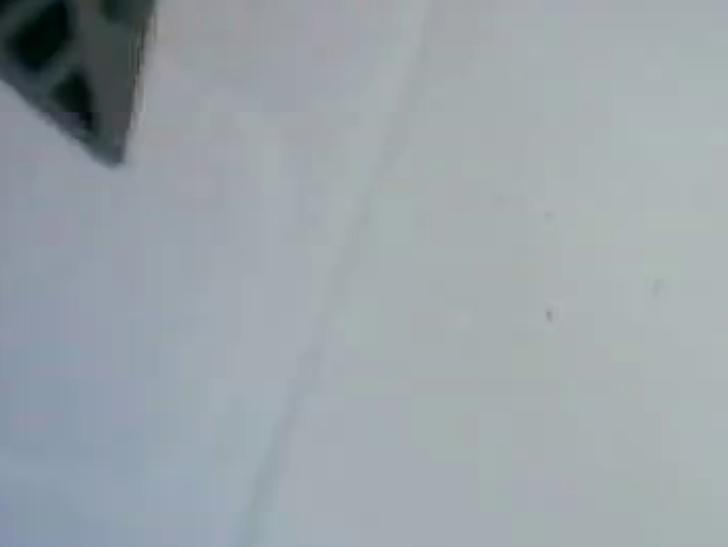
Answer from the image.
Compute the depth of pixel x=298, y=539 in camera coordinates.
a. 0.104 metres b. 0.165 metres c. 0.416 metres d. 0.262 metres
d
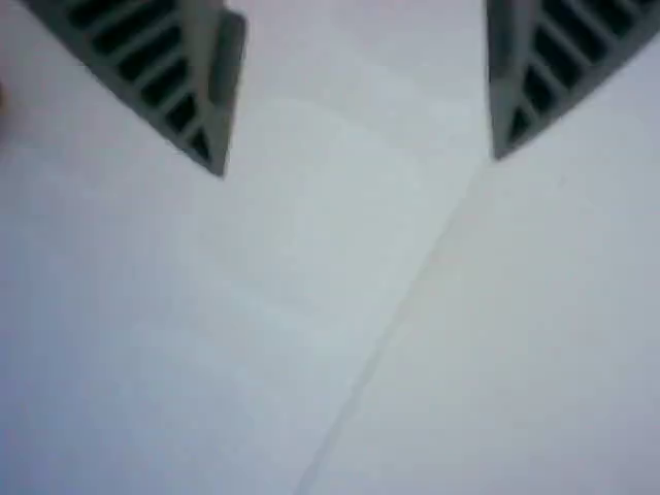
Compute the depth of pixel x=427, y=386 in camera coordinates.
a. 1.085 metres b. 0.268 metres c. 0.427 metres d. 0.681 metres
b
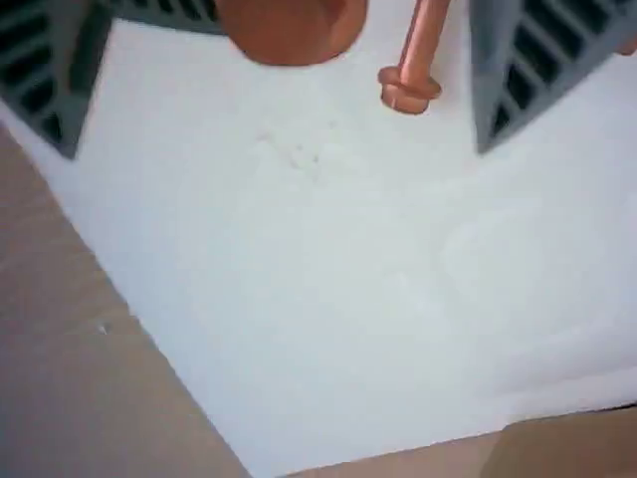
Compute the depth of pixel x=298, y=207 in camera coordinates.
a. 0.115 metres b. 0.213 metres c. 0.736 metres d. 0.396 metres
b
